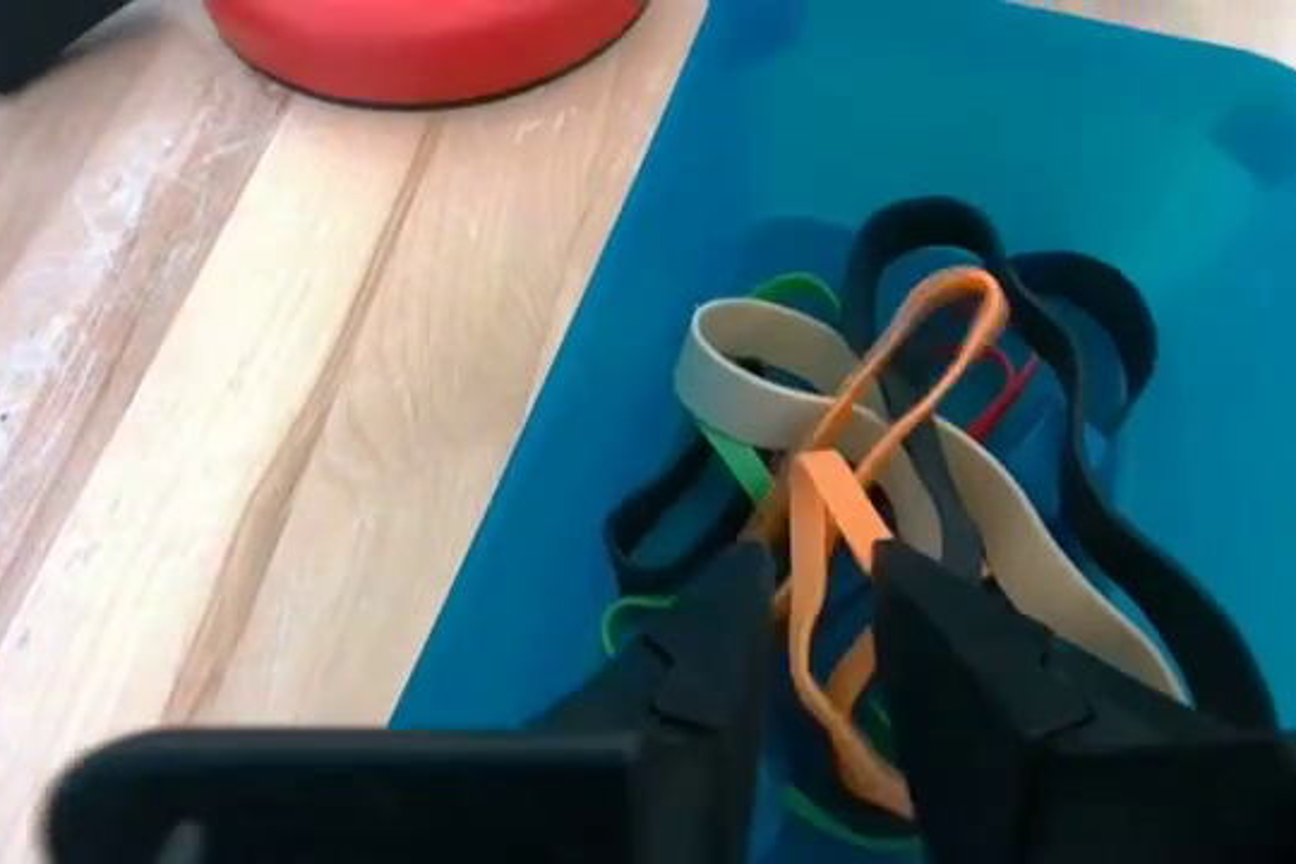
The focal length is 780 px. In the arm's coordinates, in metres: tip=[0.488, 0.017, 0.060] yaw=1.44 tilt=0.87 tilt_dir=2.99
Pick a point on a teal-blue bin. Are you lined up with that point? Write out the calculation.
Teal-blue bin: pixel (1146, 147)
Going straight down, the gripper lands at: (781, 672)
Offset right in the picture ~ 0.084 m
Offset up in the picture ~ 0.112 m
Picture right, in the arm's axes = (cos(yaw), sin(yaw)) = (cos(1.44), sin(1.44)) = (0.130, 0.991)
Picture up, in the arm's axes = (-sin(yaw), cos(yaw)) = (-0.991, 0.130)
Move = offset right * picture right + offset up * picture up = 0.084 * (0.130, 0.991) + 0.112 * (-0.991, 0.130) = (-0.100, 0.098) m
Goal = tip + move = (0.488, 0.017) + (-0.100, 0.098) = (0.388, 0.115) m
Length of the move = sqrt((-0.100)**2 + 0.098**2) = 0.140 m
Lined up (within 0.02 m)? 0.140 >= 0.02, so no
